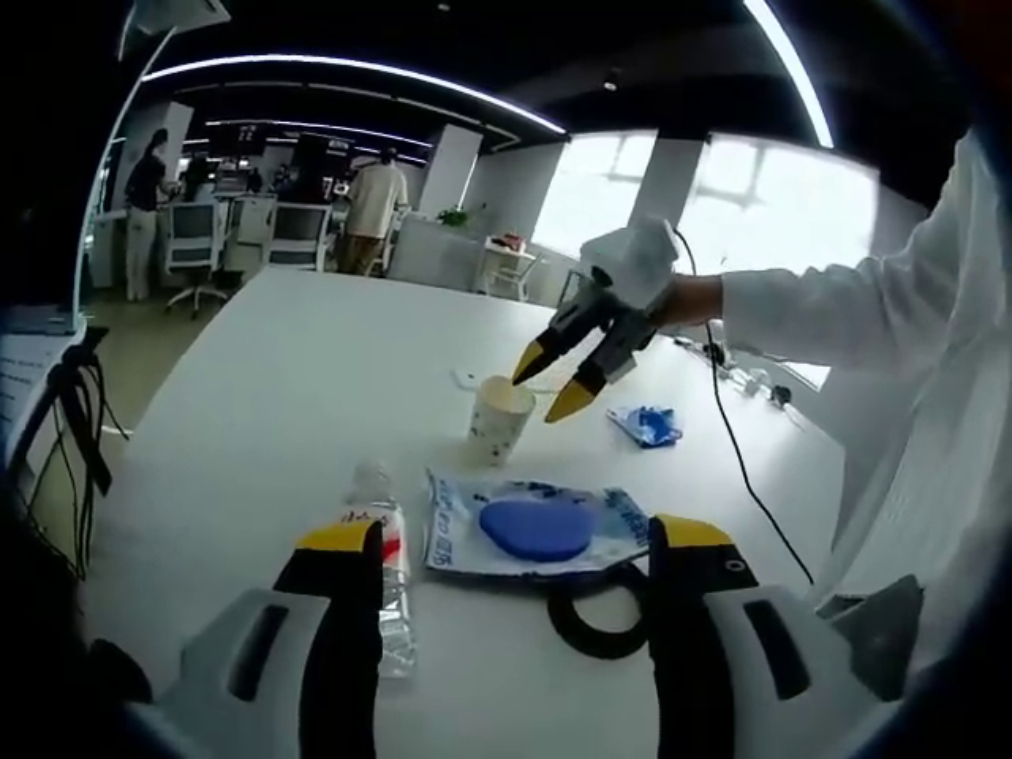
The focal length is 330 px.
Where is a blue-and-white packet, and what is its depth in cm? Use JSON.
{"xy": [535, 527], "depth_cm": 27.7}
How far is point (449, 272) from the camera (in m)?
1.57
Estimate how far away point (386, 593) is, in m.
0.15
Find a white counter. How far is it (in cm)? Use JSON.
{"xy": [301, 380], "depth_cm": 37.6}
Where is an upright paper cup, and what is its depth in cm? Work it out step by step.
Position in the image: (500, 419)
Edge pixels: (473, 407), (521, 432)
Span in the image = sqrt((521 - 473)**2 + (432 - 407)**2) = 54 px
True span ~ 5.6 cm
Depth = focal length * true span / span in the image = 330 * 5.6 / 54 = 34.2 cm
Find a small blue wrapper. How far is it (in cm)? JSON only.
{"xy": [645, 424], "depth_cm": 55.3}
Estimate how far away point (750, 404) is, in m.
1.05
